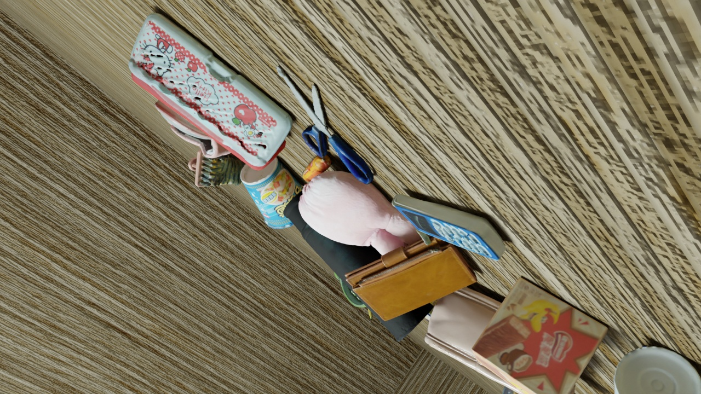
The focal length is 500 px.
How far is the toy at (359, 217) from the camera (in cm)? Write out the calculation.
Opposite edges: (304, 185), (416, 241)
Actual size parallel to the image plane ≈ 15.5 cm
Size in pixels = √((416 − 304)² + (241 − 185)²) = 125 px
Depth = focal length × actual size / size in pixels = 500 × 15.5 / 125 = 62.0 cm
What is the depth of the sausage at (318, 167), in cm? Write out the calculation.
Opposite edges: (304, 179), (329, 156)
Actual size parallel to the image plane ≈ 4.6 cm
Size in pixels = √((329 − 304)² + (179 − 156)²) = 34 px
Depth = focal length × actual size / size in pixels = 500 × 4.6 / 34 = 67.6 cm
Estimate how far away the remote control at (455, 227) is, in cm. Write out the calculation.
Opposite edges: (392, 203), (504, 243)
Actual size parallel to the image plane ≈ 11.6 cm
Size in pixels = √((504 − 392)² + (243 − 203)²) = 119 px
Depth = focal length × actual size / size in pixels = 500 × 11.6 / 119 = 48.7 cm
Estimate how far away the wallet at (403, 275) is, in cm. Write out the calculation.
Opposite edges: (361, 300), (461, 254)
Actual size parallel to the image plane ≈ 13.0 cm
Size in pixels = √((461 − 361)² + (300 − 254)²) = 110 px
Depth = focal length × actual size / size in pixels = 500 × 13.0 / 110 = 59.1 cm
